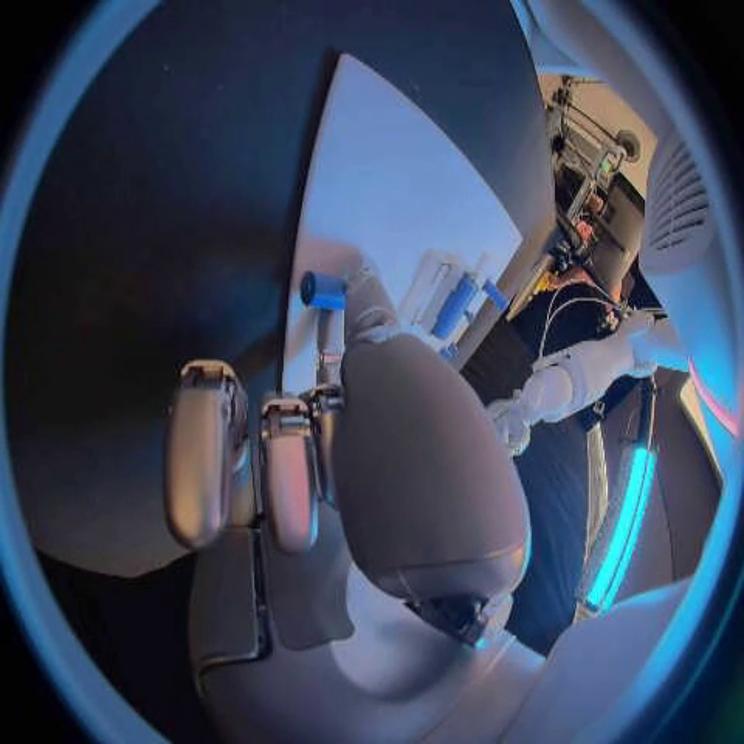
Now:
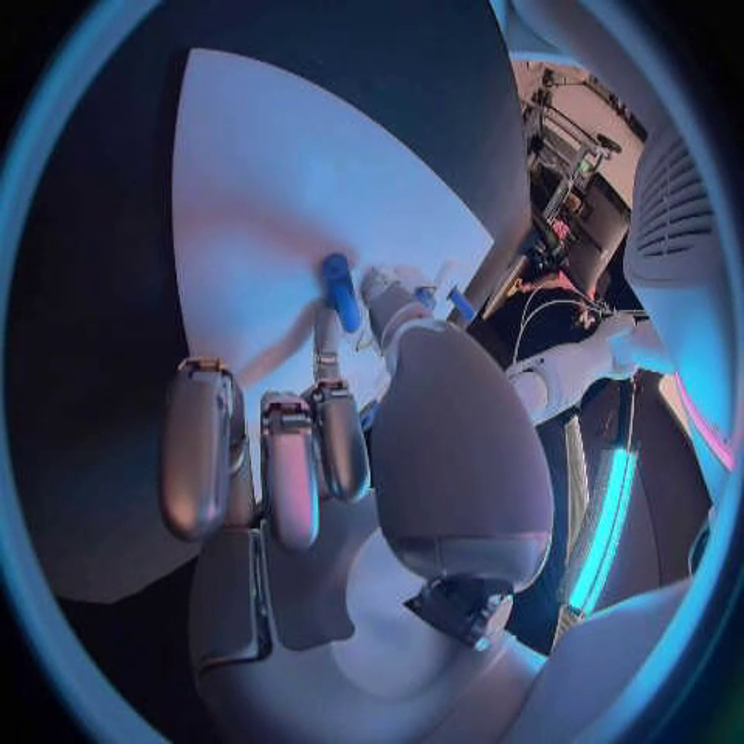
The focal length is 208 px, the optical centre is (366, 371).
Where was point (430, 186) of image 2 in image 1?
[474, 184]
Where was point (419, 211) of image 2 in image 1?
[465, 205]
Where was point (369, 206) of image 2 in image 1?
[432, 197]
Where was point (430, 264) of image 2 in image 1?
[470, 251]
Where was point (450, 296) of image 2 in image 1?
[485, 287]
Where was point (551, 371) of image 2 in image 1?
[575, 366]
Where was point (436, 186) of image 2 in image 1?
[478, 185]
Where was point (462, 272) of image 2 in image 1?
[496, 264]
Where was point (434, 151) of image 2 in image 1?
[479, 155]
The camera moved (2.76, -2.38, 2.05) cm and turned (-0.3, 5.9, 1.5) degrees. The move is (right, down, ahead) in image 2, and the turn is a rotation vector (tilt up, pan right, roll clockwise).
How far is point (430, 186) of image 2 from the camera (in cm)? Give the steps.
Same point in image 1: (474, 184)
Lens distortion: too large to triangulate
Depth by eye ≈ 11.7 cm
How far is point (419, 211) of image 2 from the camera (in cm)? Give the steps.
Same point in image 1: (465, 205)
Lens distortion: too large to triangulate
Depth by eye ≈ 12.8 cm
